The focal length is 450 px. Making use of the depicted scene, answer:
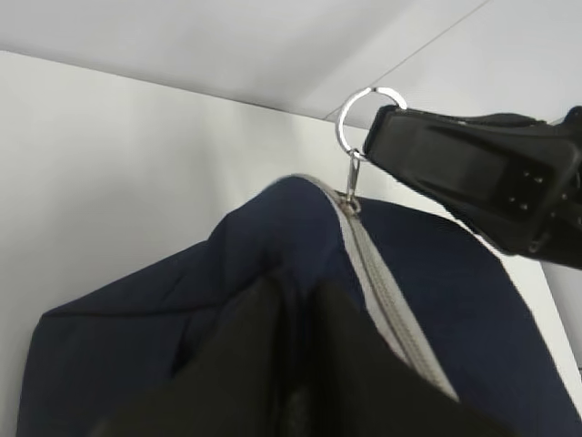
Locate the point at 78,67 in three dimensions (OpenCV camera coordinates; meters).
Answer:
(-0.154, -0.098, 0.327)

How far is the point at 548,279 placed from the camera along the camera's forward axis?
0.695 meters

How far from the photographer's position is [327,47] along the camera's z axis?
15.02 inches

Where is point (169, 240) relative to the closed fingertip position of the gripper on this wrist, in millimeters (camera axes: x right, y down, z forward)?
(-89, -5, 198)

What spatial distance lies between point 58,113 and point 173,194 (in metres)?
0.092

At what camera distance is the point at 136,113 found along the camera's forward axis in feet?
1.123

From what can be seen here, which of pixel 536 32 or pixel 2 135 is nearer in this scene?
pixel 2 135

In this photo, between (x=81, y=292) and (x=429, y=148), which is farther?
(x=81, y=292)

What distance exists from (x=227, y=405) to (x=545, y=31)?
1.567 ft

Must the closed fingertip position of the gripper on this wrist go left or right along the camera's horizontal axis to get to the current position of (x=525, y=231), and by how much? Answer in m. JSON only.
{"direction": "right", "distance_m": 0.088}

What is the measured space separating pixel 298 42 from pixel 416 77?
5.86 inches

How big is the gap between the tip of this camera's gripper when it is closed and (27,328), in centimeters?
19.6

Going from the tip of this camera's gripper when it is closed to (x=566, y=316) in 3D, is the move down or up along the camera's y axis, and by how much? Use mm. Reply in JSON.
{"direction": "down", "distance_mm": 137}

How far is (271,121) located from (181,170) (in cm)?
12.3

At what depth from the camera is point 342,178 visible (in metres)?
0.470

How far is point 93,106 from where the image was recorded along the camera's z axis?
321 mm

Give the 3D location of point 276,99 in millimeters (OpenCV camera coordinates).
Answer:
(-14, -102, 439)

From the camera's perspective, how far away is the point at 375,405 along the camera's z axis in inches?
2.48

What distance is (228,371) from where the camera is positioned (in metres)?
0.073

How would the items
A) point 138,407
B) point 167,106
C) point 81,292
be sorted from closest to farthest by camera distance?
1. point 138,407
2. point 81,292
3. point 167,106

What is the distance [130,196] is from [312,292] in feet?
0.776

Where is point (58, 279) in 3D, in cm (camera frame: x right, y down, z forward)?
(-13.6, 4.5, 26.4)

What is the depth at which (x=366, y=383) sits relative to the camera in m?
0.070

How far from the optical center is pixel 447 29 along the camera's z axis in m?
0.393

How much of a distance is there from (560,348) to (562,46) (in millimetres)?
411

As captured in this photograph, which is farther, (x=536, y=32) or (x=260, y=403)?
(x=536, y=32)

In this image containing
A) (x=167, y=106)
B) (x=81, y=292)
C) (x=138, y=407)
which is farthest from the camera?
(x=167, y=106)
